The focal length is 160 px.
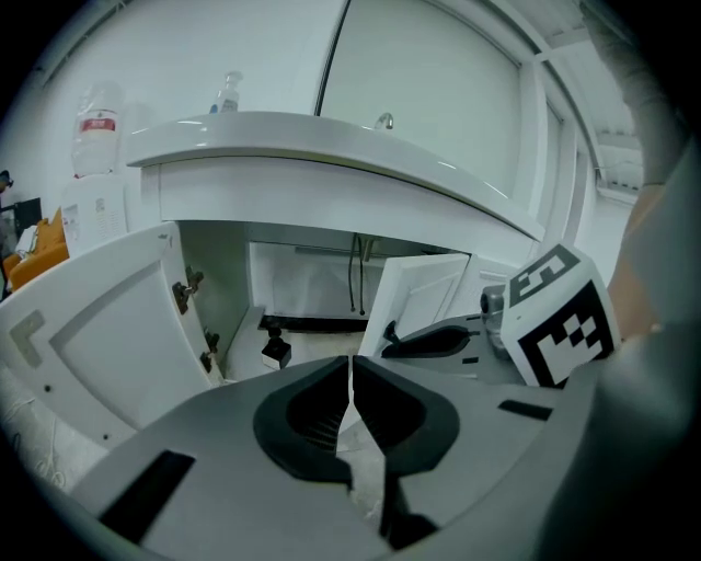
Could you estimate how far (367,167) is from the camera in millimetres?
201

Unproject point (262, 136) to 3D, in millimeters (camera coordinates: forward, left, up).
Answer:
(146, 103, 168)

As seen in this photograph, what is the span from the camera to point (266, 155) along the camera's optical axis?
17.4cm

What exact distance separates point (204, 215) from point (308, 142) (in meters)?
0.186

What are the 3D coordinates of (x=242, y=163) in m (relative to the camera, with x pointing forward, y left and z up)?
(0.178, 0.147, 0.159)

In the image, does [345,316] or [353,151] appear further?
[345,316]

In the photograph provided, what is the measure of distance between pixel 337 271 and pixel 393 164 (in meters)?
0.643

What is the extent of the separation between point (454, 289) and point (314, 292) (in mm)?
665

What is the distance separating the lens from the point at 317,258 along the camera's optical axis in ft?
2.542

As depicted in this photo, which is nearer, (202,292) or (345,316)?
(202,292)

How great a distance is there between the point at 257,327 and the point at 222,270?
1.000ft

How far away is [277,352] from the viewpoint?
45.9cm

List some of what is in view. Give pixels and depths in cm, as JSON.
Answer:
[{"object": "sink", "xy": [328, 148], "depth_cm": 17.1}, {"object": "cabinet", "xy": [307, 288], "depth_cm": 83.7}]

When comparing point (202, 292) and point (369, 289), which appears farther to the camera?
point (369, 289)

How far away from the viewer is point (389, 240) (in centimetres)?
74.7

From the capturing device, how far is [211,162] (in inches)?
6.50

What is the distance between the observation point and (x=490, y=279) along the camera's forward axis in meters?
0.340

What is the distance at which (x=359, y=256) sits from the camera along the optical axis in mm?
764
